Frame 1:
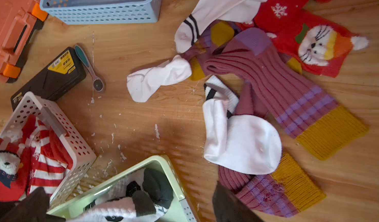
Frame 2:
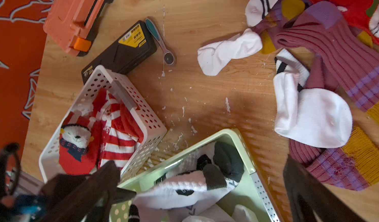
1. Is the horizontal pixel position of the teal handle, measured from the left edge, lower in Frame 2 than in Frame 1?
No
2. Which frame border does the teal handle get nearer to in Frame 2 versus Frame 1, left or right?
Right
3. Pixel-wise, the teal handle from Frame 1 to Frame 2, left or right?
Right
